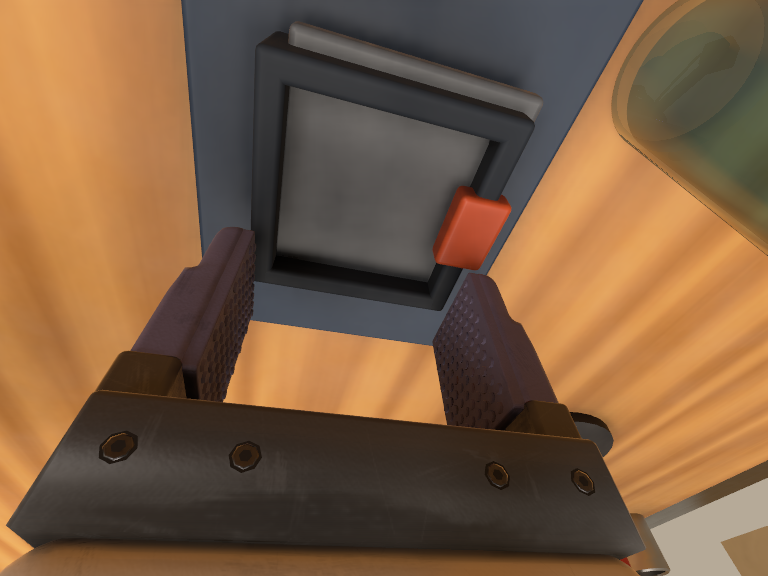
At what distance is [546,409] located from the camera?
8.6cm

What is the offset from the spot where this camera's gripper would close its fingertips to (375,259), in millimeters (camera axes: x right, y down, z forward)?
(7, -13, 12)

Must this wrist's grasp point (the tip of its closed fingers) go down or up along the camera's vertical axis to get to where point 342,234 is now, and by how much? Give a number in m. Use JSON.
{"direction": "up", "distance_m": 0.022}

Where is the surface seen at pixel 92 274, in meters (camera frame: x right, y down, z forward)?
(-0.141, -0.007, 0.176)

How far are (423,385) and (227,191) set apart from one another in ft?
0.573

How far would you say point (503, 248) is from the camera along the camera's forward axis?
0.175 metres

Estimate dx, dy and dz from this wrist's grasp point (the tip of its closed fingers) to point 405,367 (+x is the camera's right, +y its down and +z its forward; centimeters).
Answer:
(2.4, 4.9, 10.4)

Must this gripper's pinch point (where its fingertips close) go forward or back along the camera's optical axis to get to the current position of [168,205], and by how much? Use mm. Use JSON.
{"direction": "forward", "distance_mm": 23}

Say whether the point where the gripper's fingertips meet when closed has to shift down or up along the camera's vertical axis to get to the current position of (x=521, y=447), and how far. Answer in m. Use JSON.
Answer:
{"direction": "down", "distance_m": 0.029}

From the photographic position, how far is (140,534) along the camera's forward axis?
0.047 meters

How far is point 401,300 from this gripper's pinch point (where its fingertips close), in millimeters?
23

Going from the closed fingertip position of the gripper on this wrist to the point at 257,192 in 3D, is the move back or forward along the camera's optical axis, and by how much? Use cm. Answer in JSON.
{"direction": "back", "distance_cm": 1.8}

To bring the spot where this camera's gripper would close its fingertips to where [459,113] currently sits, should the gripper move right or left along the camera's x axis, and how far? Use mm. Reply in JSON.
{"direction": "right", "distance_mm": 31}

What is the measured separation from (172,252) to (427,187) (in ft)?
0.405

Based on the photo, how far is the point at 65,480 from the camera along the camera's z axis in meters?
0.049

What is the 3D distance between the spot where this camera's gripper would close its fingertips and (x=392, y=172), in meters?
0.044

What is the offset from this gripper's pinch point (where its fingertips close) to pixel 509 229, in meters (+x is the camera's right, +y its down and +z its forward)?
(0.064, -0.027, 0.025)

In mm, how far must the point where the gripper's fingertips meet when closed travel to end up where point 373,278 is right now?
16

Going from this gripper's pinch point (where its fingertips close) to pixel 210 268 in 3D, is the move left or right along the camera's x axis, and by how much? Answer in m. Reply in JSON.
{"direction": "left", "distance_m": 0.035}

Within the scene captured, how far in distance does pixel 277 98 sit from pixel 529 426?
0.340ft
